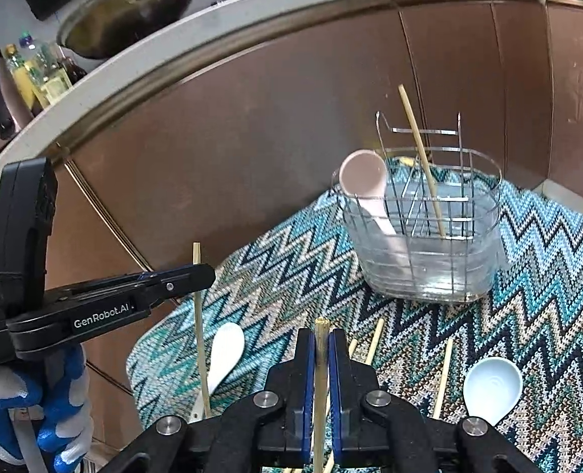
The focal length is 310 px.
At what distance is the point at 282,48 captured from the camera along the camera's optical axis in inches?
15.46

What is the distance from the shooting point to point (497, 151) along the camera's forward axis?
66.9cm

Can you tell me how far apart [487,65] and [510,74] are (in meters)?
0.109

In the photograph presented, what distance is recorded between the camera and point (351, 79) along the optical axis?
0.453 metres

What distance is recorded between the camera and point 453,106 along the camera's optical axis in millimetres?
551

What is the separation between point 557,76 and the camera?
593 mm

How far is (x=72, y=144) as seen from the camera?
342 mm

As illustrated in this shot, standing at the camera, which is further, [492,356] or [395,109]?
[395,109]

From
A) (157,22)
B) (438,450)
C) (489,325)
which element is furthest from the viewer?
(157,22)

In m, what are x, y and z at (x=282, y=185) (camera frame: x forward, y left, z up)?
(0.504, 0.015, 0.083)

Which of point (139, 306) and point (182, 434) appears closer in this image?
point (182, 434)

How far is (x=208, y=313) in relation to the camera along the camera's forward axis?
0.401 m

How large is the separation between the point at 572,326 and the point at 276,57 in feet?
1.608

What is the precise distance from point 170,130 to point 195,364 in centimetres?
30.8

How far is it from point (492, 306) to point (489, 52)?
607 millimetres

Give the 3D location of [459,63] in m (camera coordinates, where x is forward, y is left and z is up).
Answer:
(0.502, -0.333, 0.365)

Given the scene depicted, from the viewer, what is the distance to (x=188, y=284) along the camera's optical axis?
0.201 meters

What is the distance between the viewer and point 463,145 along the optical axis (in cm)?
61.3

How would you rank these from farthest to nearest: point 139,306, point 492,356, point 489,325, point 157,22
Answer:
point 157,22, point 489,325, point 492,356, point 139,306

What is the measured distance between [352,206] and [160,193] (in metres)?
0.297

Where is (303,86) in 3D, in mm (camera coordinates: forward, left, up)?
(433, -15, 228)

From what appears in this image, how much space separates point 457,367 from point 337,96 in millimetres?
418
